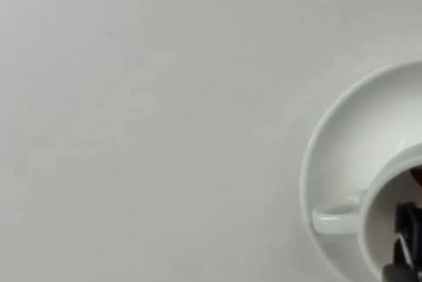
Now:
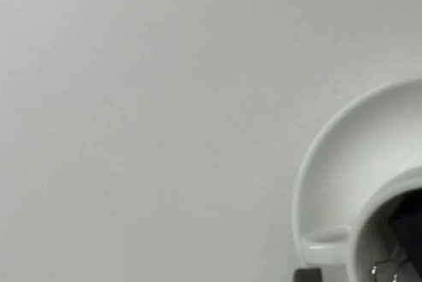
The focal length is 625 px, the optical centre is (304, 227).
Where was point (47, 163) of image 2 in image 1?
[59, 146]
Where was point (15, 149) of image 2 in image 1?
[28, 132]
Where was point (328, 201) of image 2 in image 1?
[335, 176]
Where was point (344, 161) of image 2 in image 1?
[350, 139]
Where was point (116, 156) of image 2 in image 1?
[127, 138]
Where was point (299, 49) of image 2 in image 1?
[304, 33]
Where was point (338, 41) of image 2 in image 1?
[341, 24]
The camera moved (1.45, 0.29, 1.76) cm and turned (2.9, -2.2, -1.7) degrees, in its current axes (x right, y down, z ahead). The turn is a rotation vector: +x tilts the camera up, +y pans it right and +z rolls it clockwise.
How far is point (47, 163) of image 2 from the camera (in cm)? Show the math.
Match in image 1: (59, 146)
Lens distortion: small
Without the rotation = (59, 146) rotated by (-2.9, 2.2, 1.7) degrees = (90, 172)
Disparity in x = 90 - 47 = 43 px
Pixels from centre = 90 - 304 = -214 px
Depth = (focal length × move right - pixels from centre × move ahead) / disparity = (625 × 1.45 - (-214) × 1.76) / 43 = (906.25 - (-376.64)) / 43 = 1282.89 / 43 = 29.8 cm
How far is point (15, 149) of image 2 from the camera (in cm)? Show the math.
Match in image 1: (28, 132)
Lens distortion: small
Without the rotation = (28, 132) rotated by (-2.9, 2.2, 1.7) degrees = (60, 158)
Disparity in x = 60 - 15 = 45 px
Pixels from centre = 60 - 304 = -244 px
Depth = (focal length × move right - pixels from centre × move ahead) / disparity = (625 × 1.45 - (-244) × 1.76) / 45 = (906.25 - (-429.44)) / 45 = 1335.69 / 45 = 29.7 cm
